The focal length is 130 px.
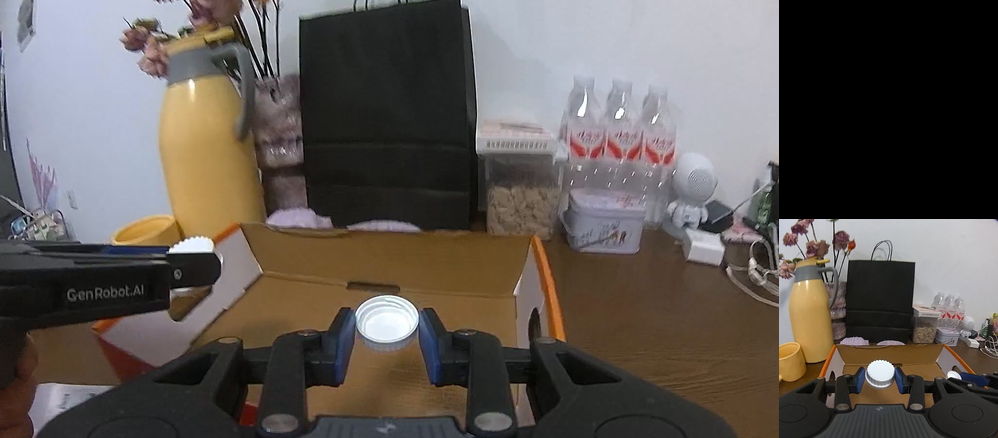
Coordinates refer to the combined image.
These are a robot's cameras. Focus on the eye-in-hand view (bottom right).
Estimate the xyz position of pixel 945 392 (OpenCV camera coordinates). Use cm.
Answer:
(4.0, 4.2, 7.1)

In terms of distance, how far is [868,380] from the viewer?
0.131 metres

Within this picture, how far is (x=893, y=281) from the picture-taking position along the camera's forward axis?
0.438 meters

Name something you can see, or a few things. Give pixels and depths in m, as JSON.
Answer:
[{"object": "yellow mug", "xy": [787, 364], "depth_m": 0.223}, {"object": "black paper bag", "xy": [879, 300], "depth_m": 0.459}, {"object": "open cardboard box", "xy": [890, 354], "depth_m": 0.346}, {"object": "tin", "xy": [948, 336], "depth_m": 0.500}, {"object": "seed jar", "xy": [925, 327], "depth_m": 0.496}, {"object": "white ribbed bottle cap", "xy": [880, 376], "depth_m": 0.128}]

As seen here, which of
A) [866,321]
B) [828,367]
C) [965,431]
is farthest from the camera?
[866,321]

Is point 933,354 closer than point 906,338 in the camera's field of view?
Yes

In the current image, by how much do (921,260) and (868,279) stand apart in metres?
0.280

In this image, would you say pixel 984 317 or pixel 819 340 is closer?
pixel 819 340

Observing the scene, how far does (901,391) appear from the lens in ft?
0.327

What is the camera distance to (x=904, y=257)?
504mm

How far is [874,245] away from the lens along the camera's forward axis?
0.475m

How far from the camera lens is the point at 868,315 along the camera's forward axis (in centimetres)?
47.3

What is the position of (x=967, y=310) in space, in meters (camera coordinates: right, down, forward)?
(0.451, -0.115, 0.610)

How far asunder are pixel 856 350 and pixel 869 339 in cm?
17.2

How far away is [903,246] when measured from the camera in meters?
0.486

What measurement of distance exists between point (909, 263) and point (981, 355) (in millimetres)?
492

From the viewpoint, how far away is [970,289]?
571 millimetres

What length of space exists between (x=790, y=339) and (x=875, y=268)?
0.627m
